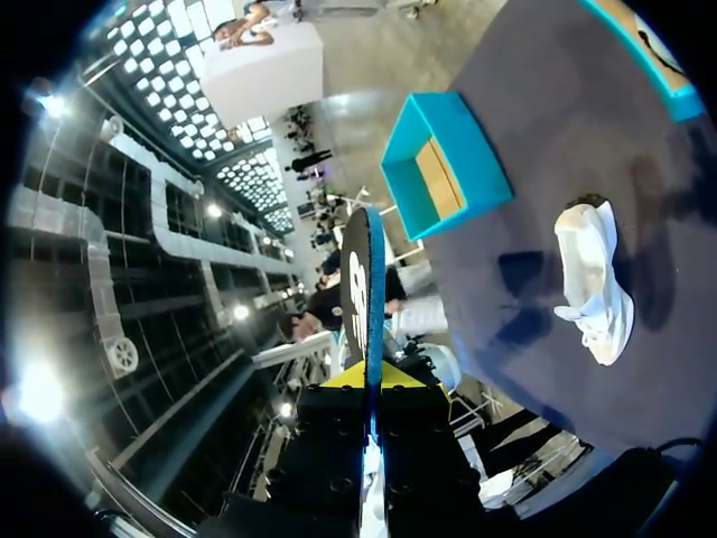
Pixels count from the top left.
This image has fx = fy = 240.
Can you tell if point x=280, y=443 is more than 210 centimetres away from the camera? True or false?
true
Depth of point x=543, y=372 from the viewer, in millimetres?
477
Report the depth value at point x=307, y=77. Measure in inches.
151.5
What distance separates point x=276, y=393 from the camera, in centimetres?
599.2
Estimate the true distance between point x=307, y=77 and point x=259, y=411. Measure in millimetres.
8432
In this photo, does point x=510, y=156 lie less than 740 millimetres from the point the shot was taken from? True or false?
true
